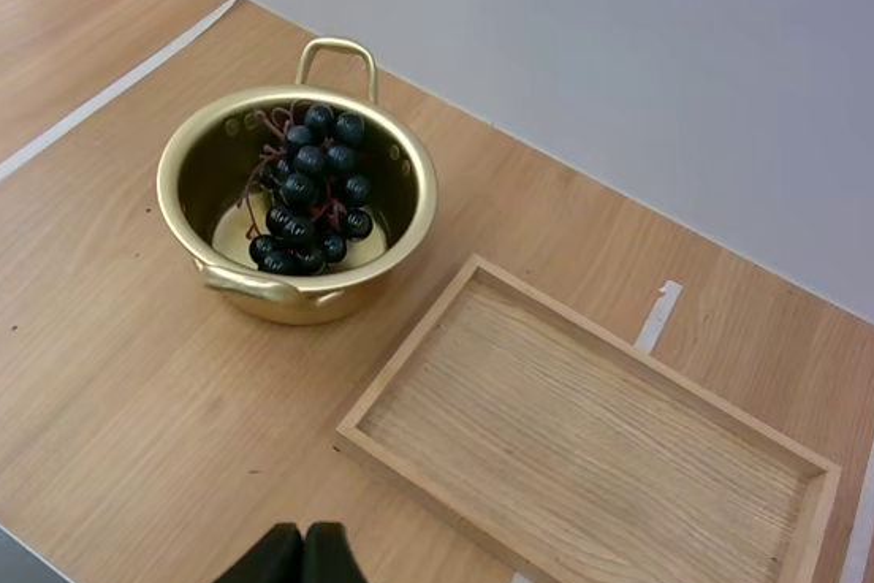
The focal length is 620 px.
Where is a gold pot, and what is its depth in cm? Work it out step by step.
Pixel: (208, 160)
Edge pixels: (240, 93), (369, 301)
Size in pixels = sqrt((369 - 240)**2 + (301 - 93)**2) = 245 px
Real size ~ 16.0 cm
Depth = focal length * real size / size in pixels = 620 * 16.0 / 245 = 40.5 cm
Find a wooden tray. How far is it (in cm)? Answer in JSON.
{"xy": [648, 502], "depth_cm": 36.0}
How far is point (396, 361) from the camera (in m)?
0.37
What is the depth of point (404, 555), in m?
0.34
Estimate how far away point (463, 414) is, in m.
0.38
